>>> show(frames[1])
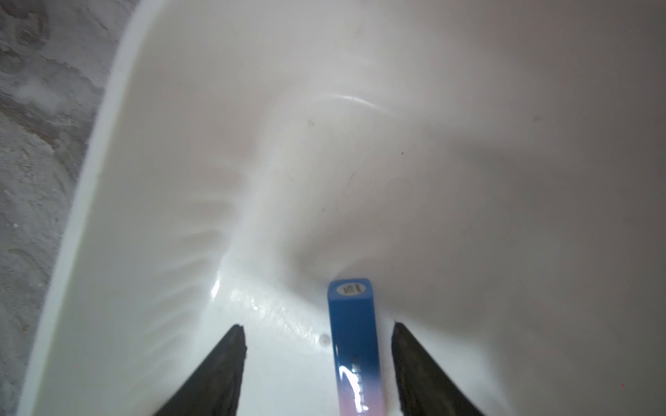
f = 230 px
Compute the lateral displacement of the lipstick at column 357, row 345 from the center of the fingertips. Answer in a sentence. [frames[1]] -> Seen from the wrist camera, the lipstick at column 357, row 345 is offset from the fingertips by 0.6 inches to the right.
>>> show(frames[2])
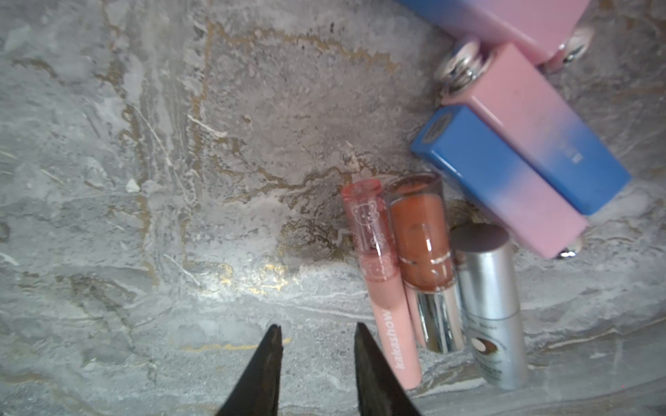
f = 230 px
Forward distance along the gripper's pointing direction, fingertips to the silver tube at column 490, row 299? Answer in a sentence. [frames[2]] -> Moving straight along its axis, the tool tip reaches the level of the silver tube at column 490, row 299 after 0.6 inches.
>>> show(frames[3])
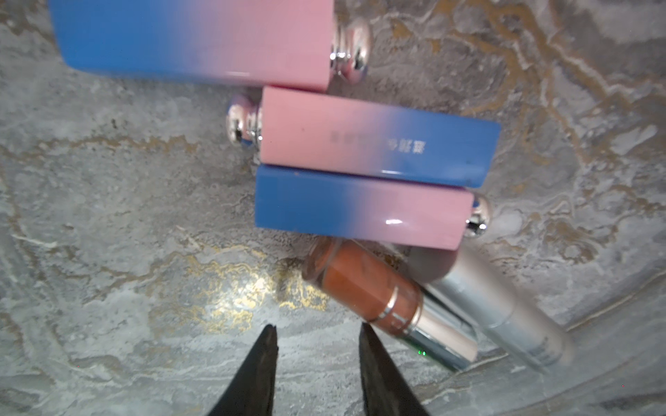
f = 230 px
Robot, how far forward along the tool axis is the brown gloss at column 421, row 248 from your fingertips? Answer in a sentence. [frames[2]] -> Only counting the approach direction, the brown gloss at column 421, row 248 is forward of the fingertip plane by 0.7 inches.
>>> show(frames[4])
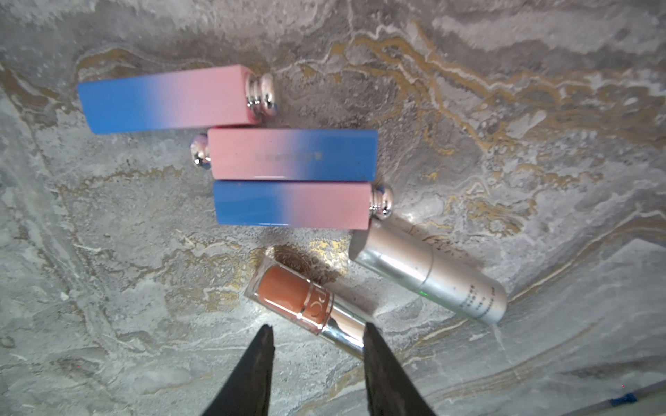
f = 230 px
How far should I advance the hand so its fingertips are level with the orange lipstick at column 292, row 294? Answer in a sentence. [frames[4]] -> Depth-wise, along the approach, the orange lipstick at column 292, row 294 lies in front of the fingers by 0.9 inches.
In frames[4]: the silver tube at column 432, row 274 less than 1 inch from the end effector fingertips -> nope
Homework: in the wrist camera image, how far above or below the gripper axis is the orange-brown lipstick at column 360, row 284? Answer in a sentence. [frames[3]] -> The up/down offset of the orange-brown lipstick at column 360, row 284 from the tool axis, in the gripper's own frame, is 1.1 inches up.
